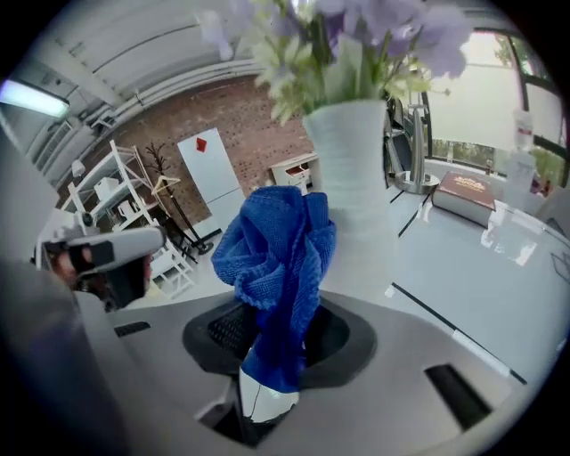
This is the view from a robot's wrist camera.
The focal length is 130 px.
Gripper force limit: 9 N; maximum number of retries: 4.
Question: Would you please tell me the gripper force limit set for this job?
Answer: 9 N

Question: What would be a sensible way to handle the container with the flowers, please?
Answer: Please grip it gently around its body and keep it level so that it doesn't tip over.

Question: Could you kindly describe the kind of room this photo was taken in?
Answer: It is an indoor room with a brick wall, white furniture and windows along one side.

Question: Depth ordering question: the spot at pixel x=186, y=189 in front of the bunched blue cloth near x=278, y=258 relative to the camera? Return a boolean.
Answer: False

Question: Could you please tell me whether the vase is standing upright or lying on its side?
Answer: Standing upright

